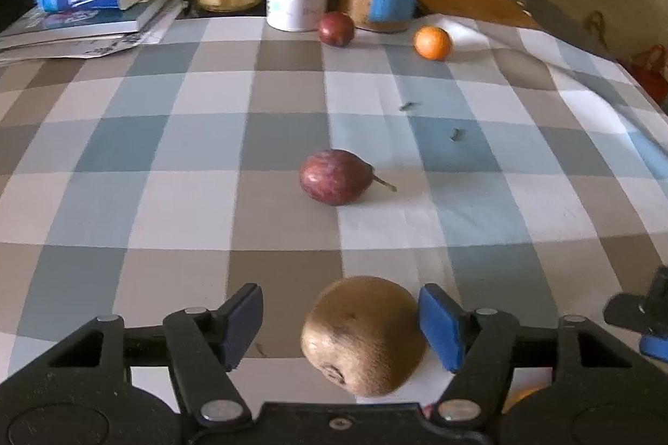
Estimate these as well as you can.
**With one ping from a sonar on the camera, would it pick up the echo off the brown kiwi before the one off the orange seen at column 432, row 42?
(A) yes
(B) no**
A

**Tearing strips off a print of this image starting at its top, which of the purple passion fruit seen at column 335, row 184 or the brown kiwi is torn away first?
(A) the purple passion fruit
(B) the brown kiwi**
A

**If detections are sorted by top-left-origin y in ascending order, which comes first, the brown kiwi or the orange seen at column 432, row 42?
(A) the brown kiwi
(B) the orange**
B

